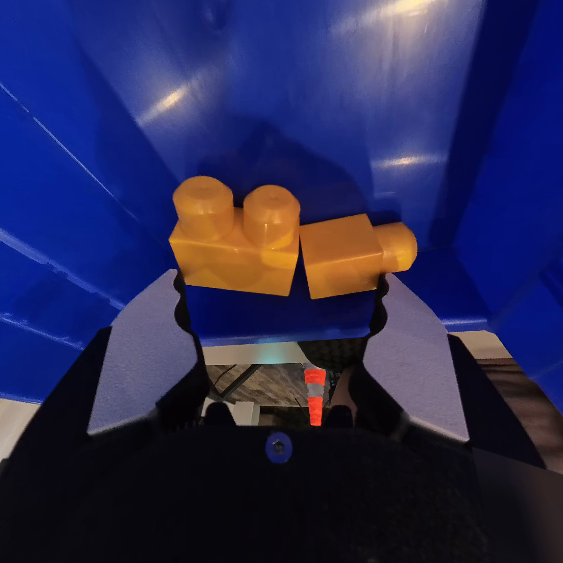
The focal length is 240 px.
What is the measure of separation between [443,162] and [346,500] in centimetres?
12.9

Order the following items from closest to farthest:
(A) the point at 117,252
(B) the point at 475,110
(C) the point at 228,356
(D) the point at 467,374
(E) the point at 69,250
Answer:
(D) the point at 467,374, (B) the point at 475,110, (E) the point at 69,250, (A) the point at 117,252, (C) the point at 228,356

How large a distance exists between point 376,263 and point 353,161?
0.049m

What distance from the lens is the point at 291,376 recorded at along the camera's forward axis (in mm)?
2925

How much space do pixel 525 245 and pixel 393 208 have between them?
0.056 m

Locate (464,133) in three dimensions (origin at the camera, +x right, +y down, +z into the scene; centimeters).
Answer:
(7.5, -6.1, 9.7)

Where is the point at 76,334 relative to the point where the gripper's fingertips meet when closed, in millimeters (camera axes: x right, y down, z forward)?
(-98, 33, -31)

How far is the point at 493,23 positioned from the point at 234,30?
0.081 m

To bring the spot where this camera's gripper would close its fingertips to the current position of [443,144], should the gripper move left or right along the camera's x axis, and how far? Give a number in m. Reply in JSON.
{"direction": "right", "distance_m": 0.070}

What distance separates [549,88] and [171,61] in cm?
12.3

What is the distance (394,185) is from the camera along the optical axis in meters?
0.117

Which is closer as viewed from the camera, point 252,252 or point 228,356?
point 252,252

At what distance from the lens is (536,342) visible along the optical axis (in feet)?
0.323

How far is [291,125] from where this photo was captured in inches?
3.90

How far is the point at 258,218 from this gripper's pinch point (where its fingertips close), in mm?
48

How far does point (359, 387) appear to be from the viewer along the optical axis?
72mm

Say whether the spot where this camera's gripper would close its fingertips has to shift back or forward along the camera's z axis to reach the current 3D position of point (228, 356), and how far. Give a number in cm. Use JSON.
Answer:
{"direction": "forward", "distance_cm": 20.4}

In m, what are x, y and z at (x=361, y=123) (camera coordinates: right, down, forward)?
(0.033, -0.065, 0.097)

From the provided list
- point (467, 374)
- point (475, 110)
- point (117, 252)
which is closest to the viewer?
point (467, 374)

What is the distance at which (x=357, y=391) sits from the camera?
0.239ft

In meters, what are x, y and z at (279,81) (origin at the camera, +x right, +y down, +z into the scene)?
(-0.001, -0.074, 0.088)

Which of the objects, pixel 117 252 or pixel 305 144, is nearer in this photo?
pixel 305 144

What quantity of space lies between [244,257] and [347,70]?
0.271ft

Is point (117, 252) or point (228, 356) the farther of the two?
point (228, 356)

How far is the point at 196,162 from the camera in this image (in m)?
0.115

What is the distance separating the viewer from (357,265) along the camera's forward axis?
0.388 ft

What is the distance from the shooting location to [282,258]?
0.380 feet
